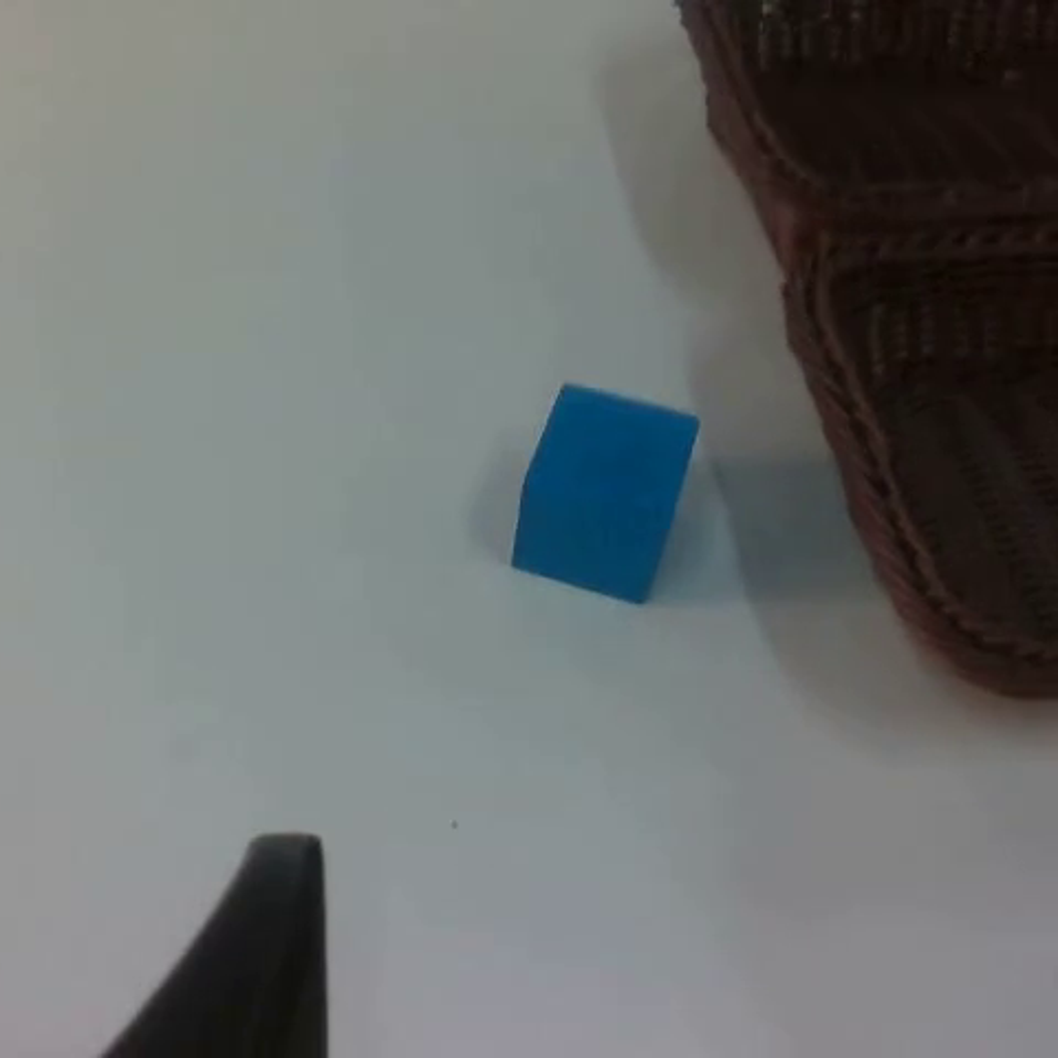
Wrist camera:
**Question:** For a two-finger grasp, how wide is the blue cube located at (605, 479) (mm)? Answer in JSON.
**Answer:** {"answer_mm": 48}

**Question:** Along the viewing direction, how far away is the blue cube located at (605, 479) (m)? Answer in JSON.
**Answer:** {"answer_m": 0.443}

